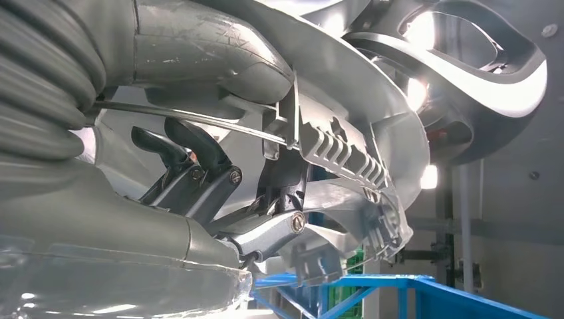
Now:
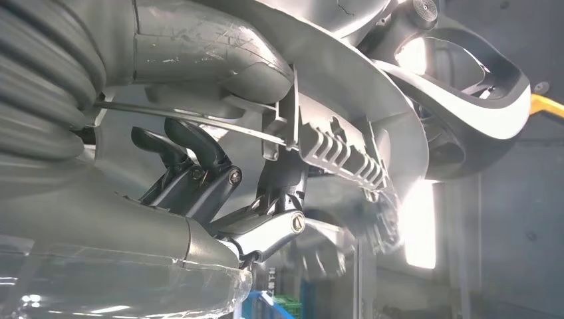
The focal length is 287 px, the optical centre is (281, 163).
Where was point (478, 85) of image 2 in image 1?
[491, 64]
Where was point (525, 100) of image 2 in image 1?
[540, 74]
